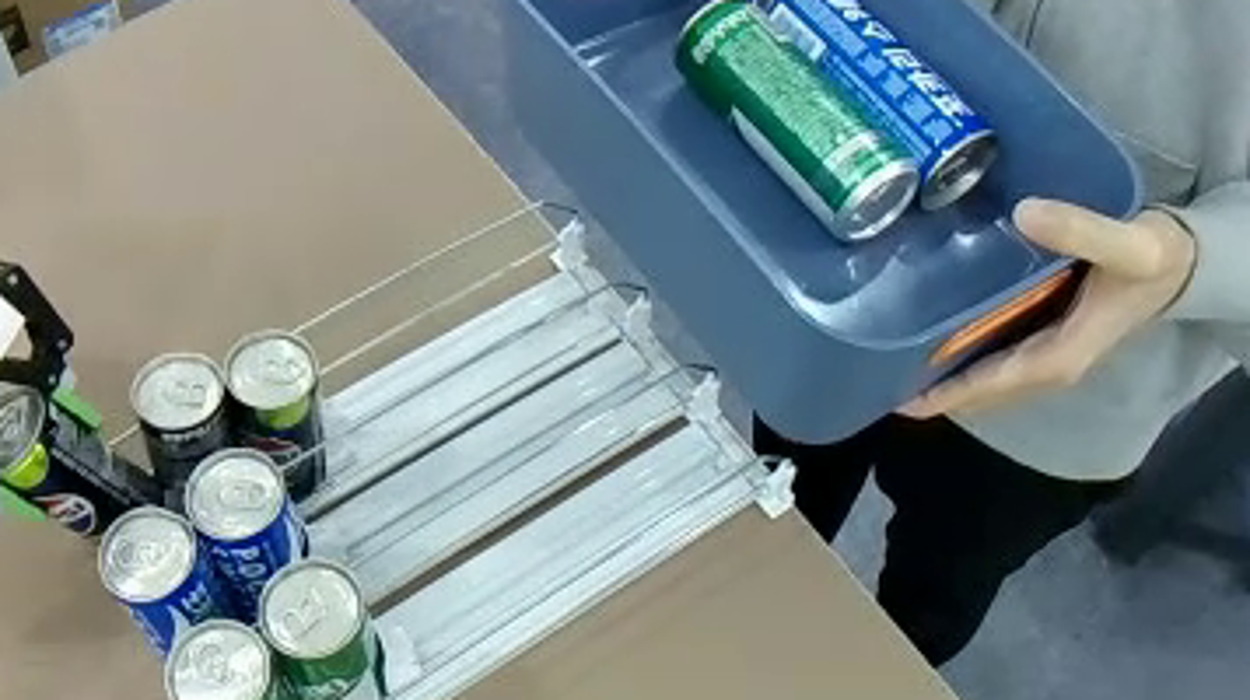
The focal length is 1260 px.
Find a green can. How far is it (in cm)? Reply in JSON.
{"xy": [835, 152], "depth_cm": 55.5}
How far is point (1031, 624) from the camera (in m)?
1.771
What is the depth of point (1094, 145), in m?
0.553
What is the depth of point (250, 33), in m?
0.930
